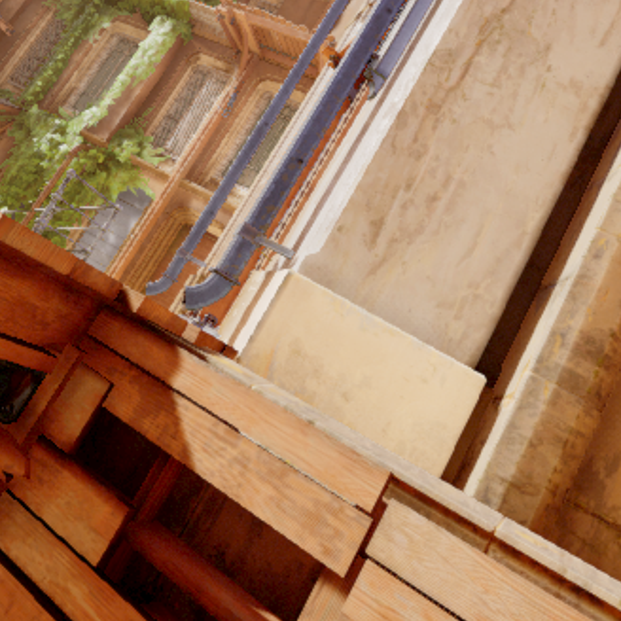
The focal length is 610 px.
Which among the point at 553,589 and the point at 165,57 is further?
the point at 165,57

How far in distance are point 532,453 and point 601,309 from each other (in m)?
0.70

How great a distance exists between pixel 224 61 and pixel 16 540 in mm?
15508

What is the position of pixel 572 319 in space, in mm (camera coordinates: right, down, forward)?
(1163, 29, 2653)

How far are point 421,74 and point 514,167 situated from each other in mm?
700

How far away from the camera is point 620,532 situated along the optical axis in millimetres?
2666

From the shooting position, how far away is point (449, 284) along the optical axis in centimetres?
300

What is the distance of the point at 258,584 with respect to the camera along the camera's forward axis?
217cm

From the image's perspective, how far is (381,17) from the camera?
3.33m

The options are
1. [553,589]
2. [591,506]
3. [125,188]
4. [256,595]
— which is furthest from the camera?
[125,188]

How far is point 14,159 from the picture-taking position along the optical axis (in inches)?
626

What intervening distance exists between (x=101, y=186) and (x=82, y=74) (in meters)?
3.94

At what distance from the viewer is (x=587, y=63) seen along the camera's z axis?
3.17 metres

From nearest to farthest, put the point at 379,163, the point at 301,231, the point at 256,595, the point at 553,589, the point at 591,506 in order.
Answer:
1. the point at 553,589
2. the point at 256,595
3. the point at 591,506
4. the point at 379,163
5. the point at 301,231

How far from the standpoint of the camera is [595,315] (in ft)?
8.68

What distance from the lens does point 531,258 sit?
327cm

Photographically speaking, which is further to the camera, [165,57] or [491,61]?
[165,57]

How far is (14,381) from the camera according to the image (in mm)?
2306

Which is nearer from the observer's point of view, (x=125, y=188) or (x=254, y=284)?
(x=254, y=284)

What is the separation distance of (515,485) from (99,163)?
49.3 feet

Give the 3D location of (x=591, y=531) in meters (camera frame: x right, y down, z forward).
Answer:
(1.22, 0.94, 2.66)

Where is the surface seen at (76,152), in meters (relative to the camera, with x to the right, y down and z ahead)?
(-5.82, -4.01, 15.05)

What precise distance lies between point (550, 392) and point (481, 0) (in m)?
2.15
